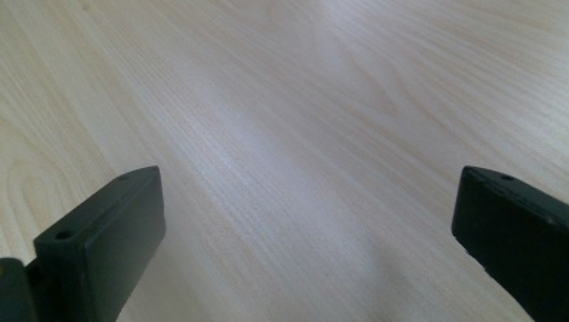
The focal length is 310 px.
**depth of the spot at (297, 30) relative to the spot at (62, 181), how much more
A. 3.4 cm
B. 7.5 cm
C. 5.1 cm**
C

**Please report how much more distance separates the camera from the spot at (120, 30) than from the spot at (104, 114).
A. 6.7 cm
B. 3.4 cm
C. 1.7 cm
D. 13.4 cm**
B

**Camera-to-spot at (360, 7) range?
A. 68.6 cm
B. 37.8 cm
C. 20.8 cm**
C

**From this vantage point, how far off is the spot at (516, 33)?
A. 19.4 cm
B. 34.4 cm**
A

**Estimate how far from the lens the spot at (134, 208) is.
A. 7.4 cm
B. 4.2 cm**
A

